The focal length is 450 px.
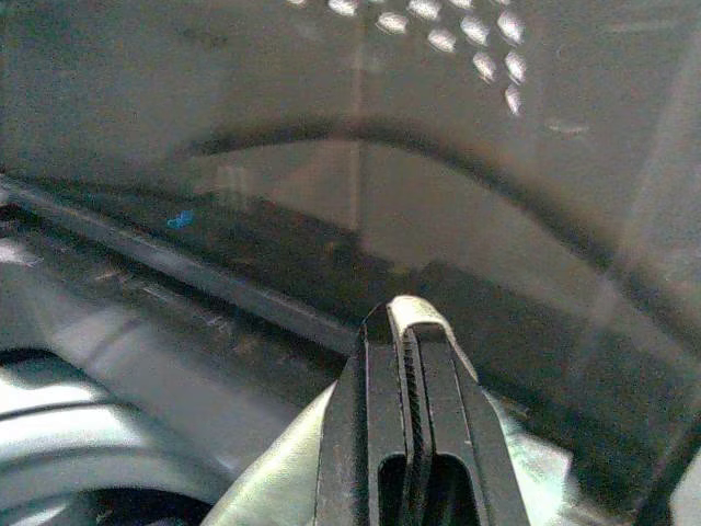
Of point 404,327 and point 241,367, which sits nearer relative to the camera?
point 404,327

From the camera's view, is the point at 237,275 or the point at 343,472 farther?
the point at 237,275

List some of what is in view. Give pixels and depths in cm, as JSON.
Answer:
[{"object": "pale green cloth", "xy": [275, 488], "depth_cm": 8.9}]

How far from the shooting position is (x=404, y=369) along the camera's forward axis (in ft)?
0.26

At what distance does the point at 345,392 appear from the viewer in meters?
0.08

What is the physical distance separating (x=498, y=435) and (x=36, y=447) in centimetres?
34.2

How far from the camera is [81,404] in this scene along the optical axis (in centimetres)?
31.2

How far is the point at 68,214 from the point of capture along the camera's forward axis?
0.856 ft

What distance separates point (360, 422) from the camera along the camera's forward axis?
7.1cm

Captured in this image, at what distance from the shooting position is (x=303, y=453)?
8.6 centimetres

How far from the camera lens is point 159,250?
22.9 centimetres

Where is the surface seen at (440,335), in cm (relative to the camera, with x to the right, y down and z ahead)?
(1.8, 1.5, 8.7)

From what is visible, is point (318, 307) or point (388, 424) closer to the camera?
point (388, 424)

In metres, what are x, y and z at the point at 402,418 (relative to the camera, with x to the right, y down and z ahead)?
(0.008, 0.025, 0.071)

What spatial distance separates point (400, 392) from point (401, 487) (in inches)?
0.57

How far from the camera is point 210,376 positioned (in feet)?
0.68
